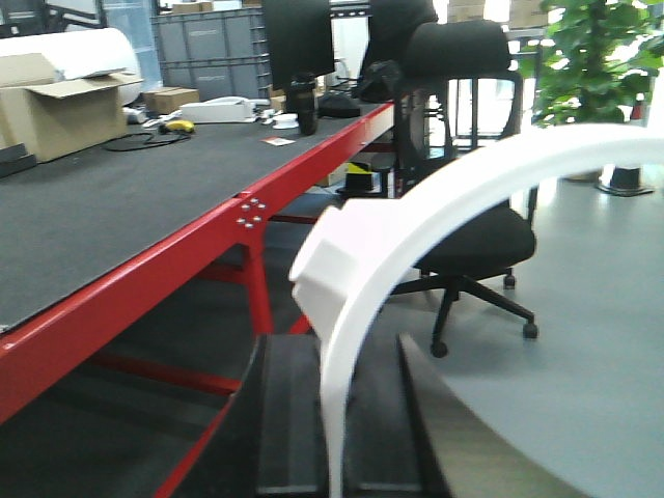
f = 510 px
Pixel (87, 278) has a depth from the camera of 82.7 centimeters.
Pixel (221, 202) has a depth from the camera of 111.6 centimeters.
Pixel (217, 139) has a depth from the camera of 162.4 centimeters.
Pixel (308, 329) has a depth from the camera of 197.6 centimeters.
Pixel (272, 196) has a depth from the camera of 114.3 centimeters.
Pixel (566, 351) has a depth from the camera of 190.2 centimeters.
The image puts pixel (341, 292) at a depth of 9.6 centimeters.
